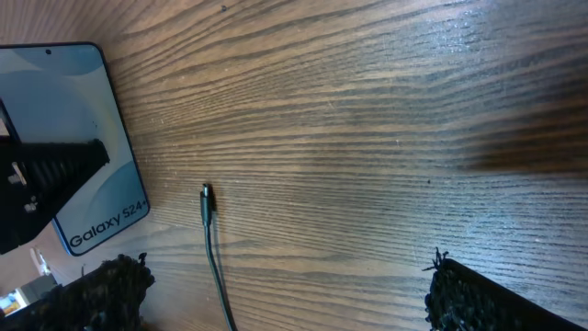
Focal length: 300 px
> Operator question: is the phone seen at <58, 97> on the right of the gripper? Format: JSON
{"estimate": false}
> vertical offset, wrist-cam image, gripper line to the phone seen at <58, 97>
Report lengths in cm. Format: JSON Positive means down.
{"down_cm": -2.6}
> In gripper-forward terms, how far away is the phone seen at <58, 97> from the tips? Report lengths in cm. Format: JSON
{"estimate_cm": 14.4}
